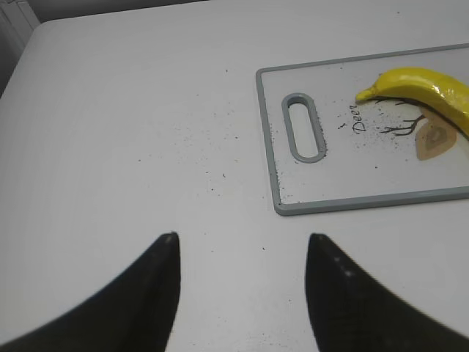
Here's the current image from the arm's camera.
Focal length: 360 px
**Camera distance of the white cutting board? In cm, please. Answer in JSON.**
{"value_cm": 38.7}

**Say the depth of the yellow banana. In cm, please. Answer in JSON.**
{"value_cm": 40.0}

